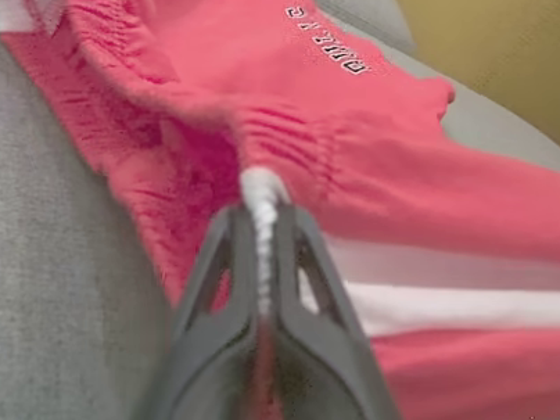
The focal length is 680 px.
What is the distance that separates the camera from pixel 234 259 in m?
0.091

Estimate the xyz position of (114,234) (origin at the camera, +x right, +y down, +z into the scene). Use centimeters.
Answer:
(-4.7, 0.7, 19.2)

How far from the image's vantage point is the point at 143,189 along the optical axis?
17.6cm

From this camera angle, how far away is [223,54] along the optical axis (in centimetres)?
20.3

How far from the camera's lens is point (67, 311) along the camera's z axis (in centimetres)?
16.9

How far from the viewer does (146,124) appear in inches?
7.50

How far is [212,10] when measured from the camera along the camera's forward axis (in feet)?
0.743

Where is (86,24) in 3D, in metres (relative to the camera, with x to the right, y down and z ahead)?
(-0.054, -0.052, 0.184)

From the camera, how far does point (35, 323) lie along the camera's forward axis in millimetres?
162

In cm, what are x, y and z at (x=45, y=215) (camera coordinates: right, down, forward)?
(-6.4, 0.1, 18.2)

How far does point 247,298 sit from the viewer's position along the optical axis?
8.4cm

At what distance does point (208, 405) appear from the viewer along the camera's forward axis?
0.229 feet
